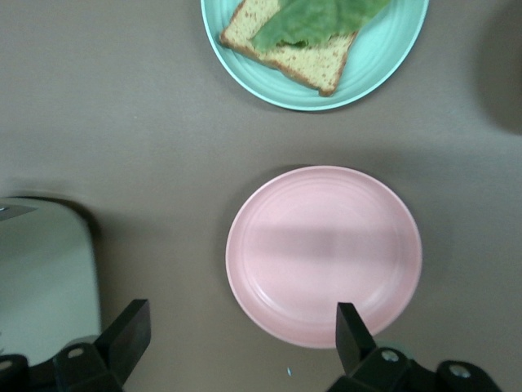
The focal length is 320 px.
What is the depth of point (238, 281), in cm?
34.6
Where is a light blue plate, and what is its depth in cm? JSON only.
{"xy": [385, 41], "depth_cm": 29.0}
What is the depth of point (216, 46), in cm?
29.0
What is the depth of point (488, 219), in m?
0.328
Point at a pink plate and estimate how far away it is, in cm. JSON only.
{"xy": [323, 237], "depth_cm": 34.3}
